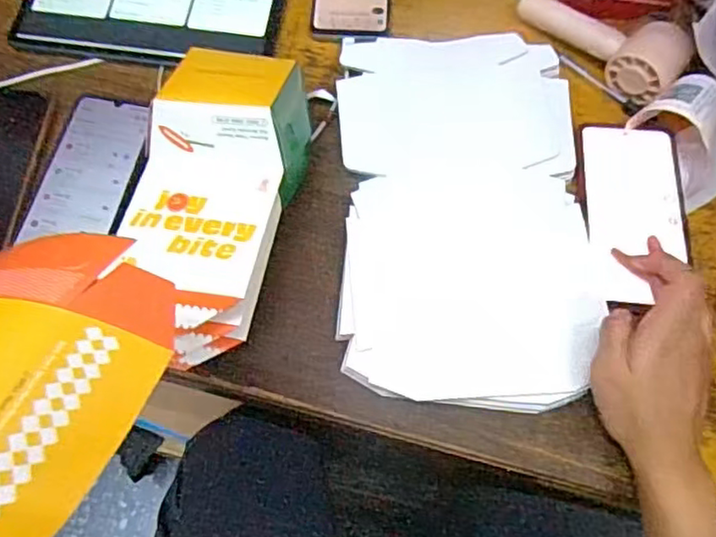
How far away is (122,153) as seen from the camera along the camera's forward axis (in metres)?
0.541

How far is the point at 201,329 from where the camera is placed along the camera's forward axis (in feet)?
1.425

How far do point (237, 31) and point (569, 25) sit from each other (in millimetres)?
303

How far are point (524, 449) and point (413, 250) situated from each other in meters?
0.164

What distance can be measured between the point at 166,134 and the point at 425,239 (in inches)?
8.55

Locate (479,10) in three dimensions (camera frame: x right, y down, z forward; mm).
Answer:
(115, -245, 619)

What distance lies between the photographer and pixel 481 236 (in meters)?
0.526

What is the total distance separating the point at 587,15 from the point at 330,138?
0.255 metres

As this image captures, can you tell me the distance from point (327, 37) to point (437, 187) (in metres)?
0.195

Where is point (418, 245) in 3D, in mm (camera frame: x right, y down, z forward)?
(48, -18, 520)

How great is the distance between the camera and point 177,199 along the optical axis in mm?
467

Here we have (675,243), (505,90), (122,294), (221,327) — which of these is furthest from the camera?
(505,90)

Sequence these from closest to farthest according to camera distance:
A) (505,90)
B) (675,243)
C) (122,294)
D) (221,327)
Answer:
(122,294) → (221,327) → (675,243) → (505,90)

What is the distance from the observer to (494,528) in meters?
0.586

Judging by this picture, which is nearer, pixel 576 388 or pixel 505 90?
pixel 576 388

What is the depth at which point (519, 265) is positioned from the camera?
0.516 metres

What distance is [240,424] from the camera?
62.0 cm

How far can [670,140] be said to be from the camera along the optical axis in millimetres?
554

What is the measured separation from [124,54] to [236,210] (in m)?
0.245

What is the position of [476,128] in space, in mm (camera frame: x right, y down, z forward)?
(100, -120, 560)

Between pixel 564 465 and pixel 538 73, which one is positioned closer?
pixel 564 465

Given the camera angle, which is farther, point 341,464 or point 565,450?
point 341,464

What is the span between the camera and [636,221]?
0.521 metres
